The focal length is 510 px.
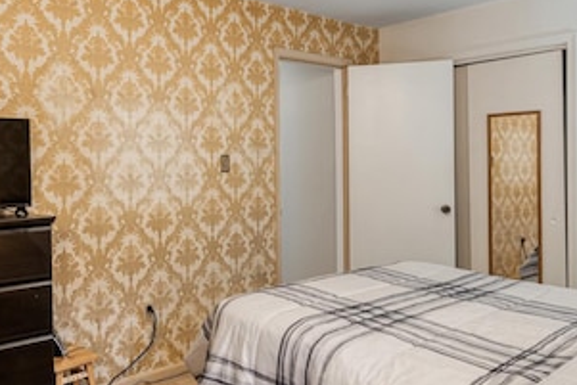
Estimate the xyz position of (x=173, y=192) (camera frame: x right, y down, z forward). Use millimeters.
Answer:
(-730, -5, 3136)

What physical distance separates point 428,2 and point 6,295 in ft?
11.1

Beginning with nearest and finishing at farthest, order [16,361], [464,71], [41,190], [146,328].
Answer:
[16,361] < [41,190] < [146,328] < [464,71]

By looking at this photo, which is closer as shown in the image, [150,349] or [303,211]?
[150,349]

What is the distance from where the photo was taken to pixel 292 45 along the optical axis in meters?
3.84

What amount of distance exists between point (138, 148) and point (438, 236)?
2.35 metres

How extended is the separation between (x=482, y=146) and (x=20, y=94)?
3301mm

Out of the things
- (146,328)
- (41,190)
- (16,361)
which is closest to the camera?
(16,361)

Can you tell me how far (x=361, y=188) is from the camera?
14.1 ft

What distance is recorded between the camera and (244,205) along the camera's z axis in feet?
11.8

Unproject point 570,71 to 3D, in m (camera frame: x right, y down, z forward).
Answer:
(1.77, -0.80, 3.66)

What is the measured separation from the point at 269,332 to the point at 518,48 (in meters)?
2.88

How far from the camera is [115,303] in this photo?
2.87 metres

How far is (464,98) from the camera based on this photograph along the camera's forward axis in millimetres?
4213

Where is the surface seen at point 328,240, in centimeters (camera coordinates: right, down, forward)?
(31, 40, 462)

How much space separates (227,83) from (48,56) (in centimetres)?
124

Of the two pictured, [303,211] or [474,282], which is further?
[303,211]

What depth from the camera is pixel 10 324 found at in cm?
200

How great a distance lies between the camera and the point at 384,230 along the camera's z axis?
424cm

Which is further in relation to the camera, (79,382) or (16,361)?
(79,382)

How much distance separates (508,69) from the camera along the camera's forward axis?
3.96 meters

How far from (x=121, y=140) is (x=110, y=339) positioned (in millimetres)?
1135

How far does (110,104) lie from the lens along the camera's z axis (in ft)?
9.09
